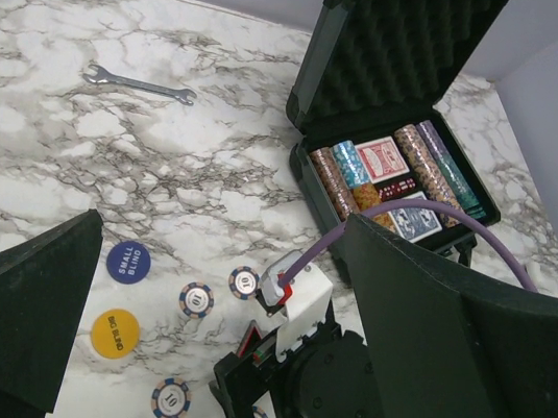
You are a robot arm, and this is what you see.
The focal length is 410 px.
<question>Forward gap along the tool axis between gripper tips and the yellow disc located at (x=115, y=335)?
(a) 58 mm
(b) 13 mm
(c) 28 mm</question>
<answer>(a)</answer>
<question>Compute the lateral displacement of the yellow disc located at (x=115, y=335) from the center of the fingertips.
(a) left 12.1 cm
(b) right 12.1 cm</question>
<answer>(a)</answer>
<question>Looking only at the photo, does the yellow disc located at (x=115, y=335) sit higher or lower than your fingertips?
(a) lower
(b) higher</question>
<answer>(a)</answer>
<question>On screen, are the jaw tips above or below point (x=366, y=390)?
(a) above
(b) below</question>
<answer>(a)</answer>
